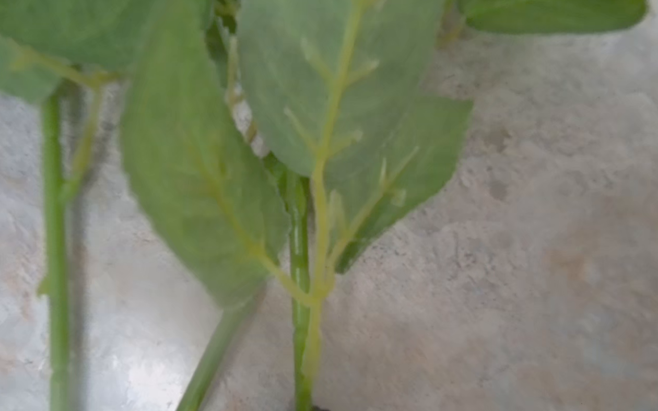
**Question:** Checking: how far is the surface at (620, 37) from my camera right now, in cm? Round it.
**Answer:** 11 cm

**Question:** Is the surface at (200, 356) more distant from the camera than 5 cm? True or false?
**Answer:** true

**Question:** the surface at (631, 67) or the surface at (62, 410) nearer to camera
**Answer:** the surface at (62, 410)

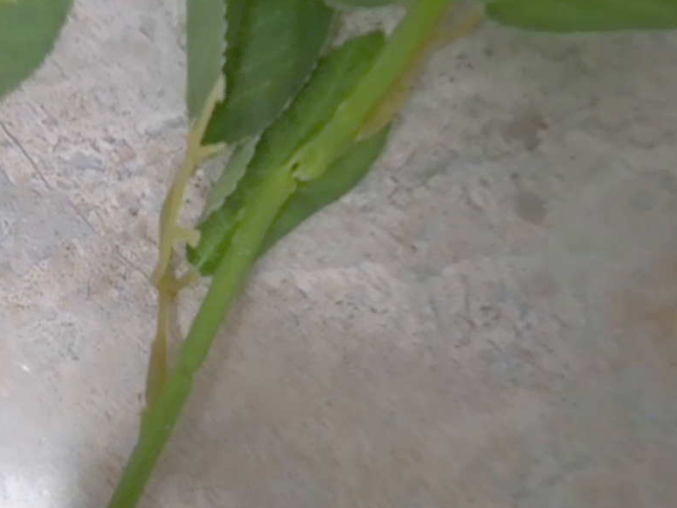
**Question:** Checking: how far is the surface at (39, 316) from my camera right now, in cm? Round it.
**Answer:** 11 cm

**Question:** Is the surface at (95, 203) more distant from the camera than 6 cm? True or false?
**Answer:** true

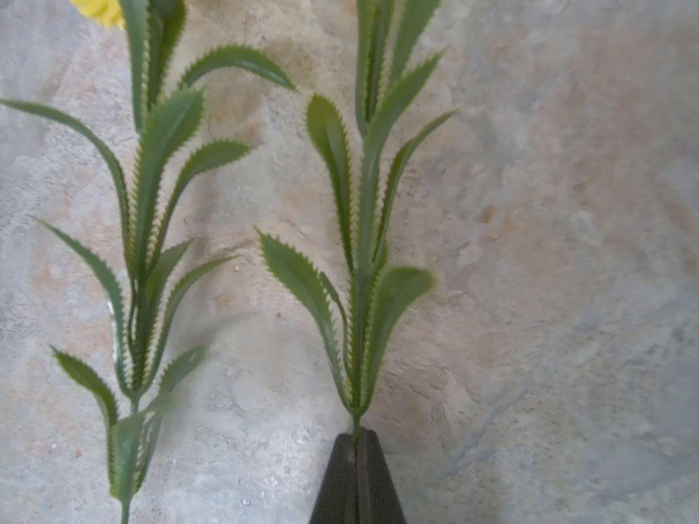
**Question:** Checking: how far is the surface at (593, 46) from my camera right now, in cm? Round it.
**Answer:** 9 cm

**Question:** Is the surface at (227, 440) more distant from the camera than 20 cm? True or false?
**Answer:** false

